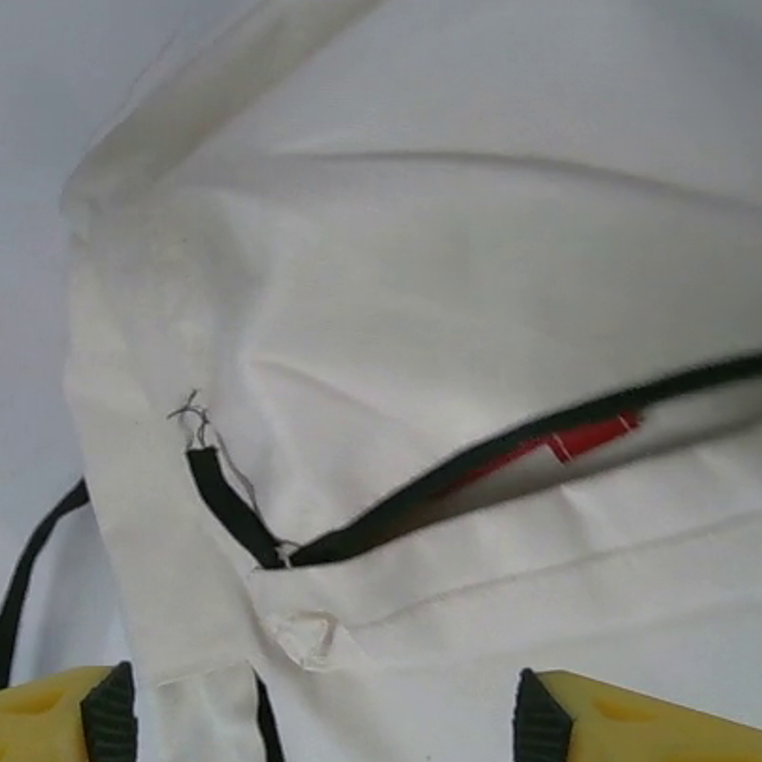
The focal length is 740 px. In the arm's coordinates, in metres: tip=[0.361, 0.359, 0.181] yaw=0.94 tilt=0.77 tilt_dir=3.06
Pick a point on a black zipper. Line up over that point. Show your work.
Black zipper: at (619, 404)
Where the gripper would land: (517, 637)
Error right in the image ≈ 0.029 m
Error up in the image ≈ 0.057 m
Image right, in the arm's axes = (cos(yaw), sin(yaw)) = (cos(0.94), sin(0.94)) = (0.590, 0.808)
Image up, in the arm's axes = (-sin(yaw), cos(yaw)) = (-0.808, 0.590)
Move = error right × image right + error up × image up = 0.029 × (0.590, 0.808) + 0.057 × (-0.808, 0.590) = (-0.029, 0.057) m
Target = tip + move = (0.361, 0.359) + (-0.029, 0.057) = (0.332, 0.416) m
Length of the move = √((-0.029)² + 0.057²) = 0.064 m
Already lined up (within 0.02 m)? 0.064 ≥ 0.02, so no
